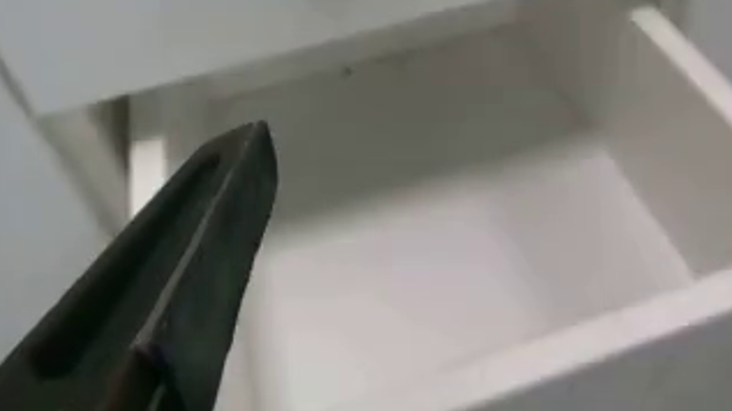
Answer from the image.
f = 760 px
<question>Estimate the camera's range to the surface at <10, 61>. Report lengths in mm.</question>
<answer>around 364 mm</answer>
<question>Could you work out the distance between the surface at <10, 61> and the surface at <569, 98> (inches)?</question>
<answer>around 15.8 in</answer>
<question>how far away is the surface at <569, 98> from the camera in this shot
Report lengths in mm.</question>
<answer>around 606 mm</answer>
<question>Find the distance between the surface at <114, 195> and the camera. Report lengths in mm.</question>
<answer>around 433 mm</answer>
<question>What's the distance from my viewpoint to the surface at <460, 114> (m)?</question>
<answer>around 0.608 m</answer>
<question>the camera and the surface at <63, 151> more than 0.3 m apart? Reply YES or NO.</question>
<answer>YES</answer>
